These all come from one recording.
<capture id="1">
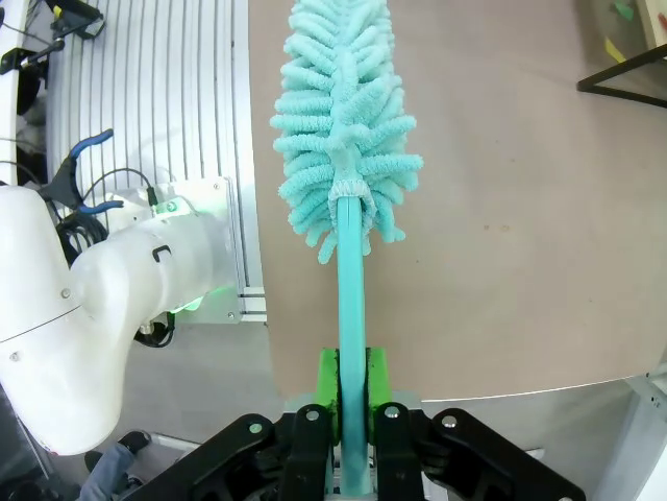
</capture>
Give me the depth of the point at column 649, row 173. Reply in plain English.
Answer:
Depth: 36.1 centimetres.
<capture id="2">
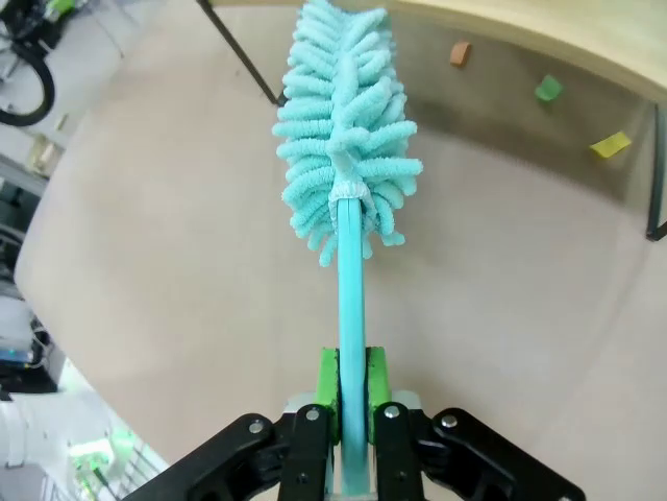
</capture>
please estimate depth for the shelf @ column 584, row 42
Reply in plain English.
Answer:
Depth: 14.2 centimetres.
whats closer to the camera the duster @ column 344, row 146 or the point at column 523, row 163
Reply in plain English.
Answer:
The duster @ column 344, row 146 is nearer.
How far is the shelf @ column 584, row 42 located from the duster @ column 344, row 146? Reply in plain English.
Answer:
Approximately 14.7 centimetres.
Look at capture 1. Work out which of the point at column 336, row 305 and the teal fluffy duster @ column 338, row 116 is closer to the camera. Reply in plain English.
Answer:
The teal fluffy duster @ column 338, row 116 sits closer.
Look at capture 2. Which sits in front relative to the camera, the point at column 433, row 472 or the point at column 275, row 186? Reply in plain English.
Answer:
the point at column 433, row 472
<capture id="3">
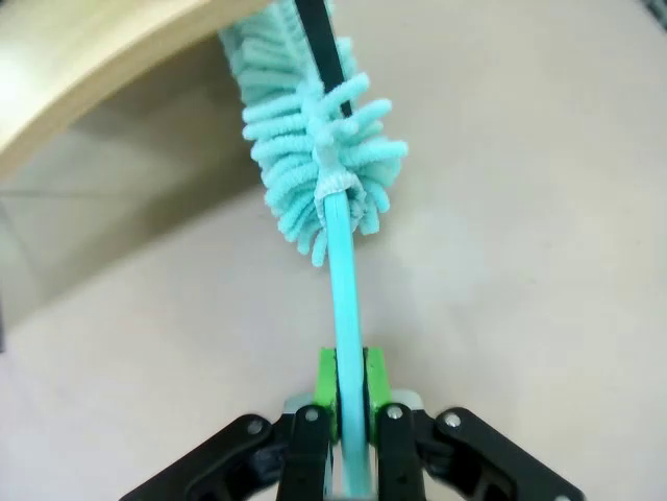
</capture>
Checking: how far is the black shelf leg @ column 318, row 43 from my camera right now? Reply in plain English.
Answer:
13.0 centimetres or so.
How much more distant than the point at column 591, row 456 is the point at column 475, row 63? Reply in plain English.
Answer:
Estimated 6.5 centimetres.
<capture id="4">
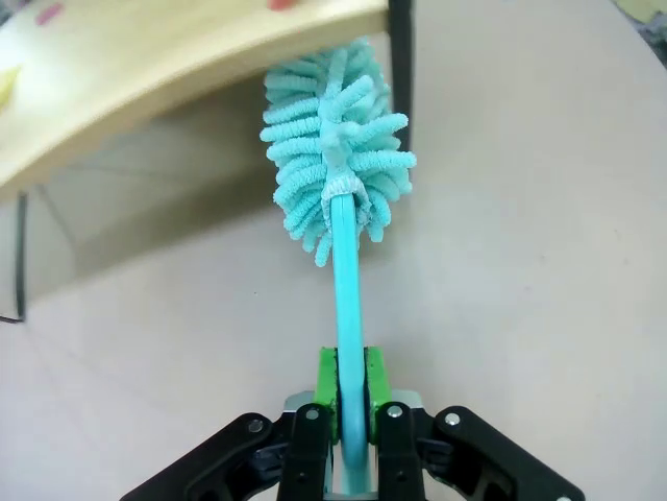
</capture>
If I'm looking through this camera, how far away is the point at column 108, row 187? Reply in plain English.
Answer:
Depth: 31.5 centimetres.
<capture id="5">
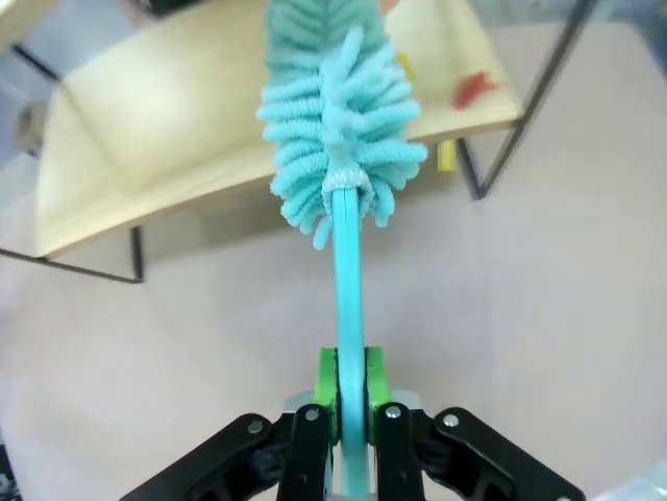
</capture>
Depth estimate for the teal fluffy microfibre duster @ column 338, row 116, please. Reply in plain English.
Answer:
It's about 13.8 centimetres away.
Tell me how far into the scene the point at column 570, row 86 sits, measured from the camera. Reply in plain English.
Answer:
It's roughly 36.9 centimetres from the lens.
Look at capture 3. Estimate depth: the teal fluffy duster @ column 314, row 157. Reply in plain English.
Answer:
14.4 centimetres or so.
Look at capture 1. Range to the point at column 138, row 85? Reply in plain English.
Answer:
Somewhere near 54.5 centimetres.
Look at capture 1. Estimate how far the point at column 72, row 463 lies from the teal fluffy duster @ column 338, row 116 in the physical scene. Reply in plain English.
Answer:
Around 277.5 centimetres, point to point.
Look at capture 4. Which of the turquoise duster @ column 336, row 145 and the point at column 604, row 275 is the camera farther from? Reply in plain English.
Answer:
The point at column 604, row 275 sits farther back.
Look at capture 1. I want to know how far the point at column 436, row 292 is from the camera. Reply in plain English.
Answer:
That's 42.7 centimetres.
